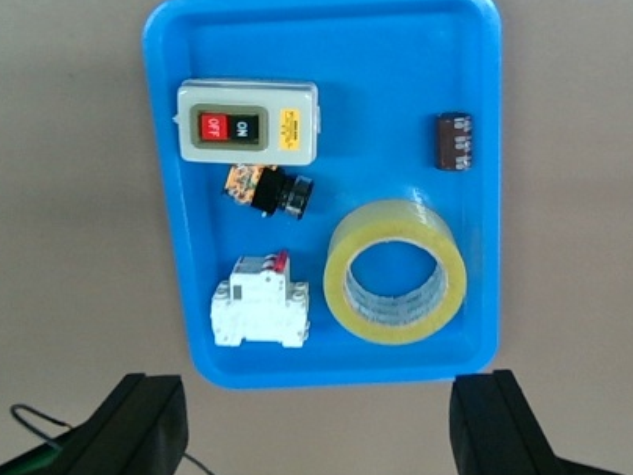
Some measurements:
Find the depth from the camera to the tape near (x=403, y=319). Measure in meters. 0.500m
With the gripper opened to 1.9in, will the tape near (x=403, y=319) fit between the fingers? no
